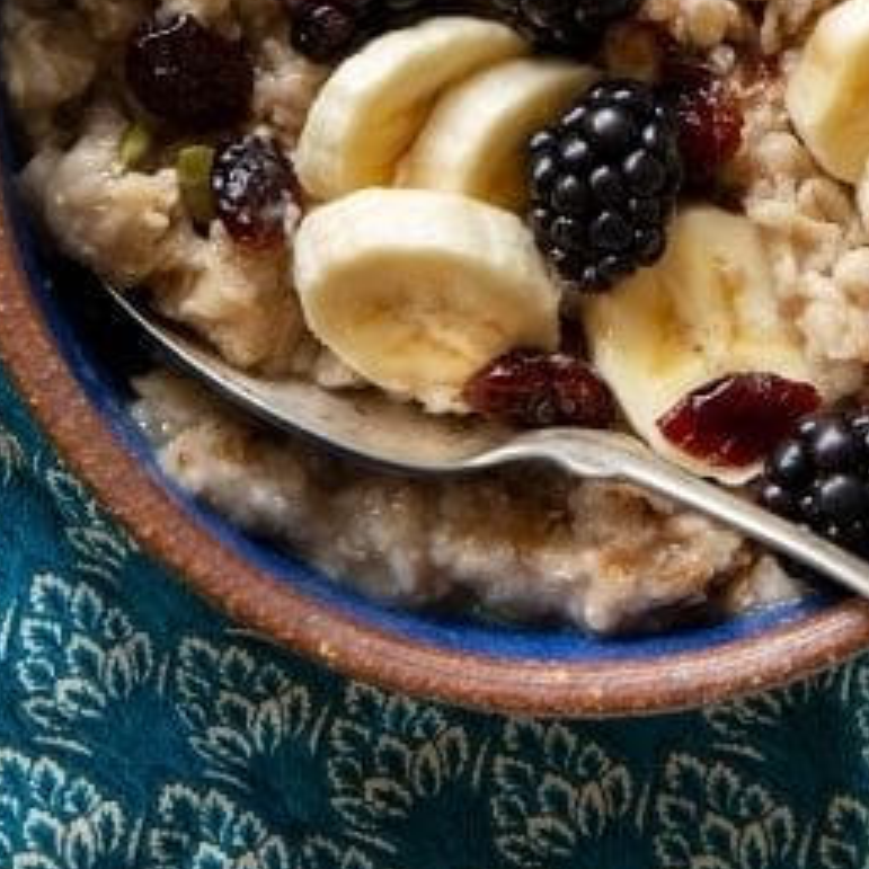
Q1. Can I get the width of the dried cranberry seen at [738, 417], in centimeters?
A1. About 1.0 centimeters, judging by the image.

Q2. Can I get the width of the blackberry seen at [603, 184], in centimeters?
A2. About 1.7 centimeters, judging by the image.

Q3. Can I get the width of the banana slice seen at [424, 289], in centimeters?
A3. About 3.1 centimeters, judging by the image.

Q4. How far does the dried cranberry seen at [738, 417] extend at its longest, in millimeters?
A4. 18 millimeters end to end.

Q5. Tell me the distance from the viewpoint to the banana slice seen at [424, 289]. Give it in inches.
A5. 19.1 inches or so.

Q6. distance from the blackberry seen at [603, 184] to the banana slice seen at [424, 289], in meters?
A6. About 0.025 meters, straight-line.

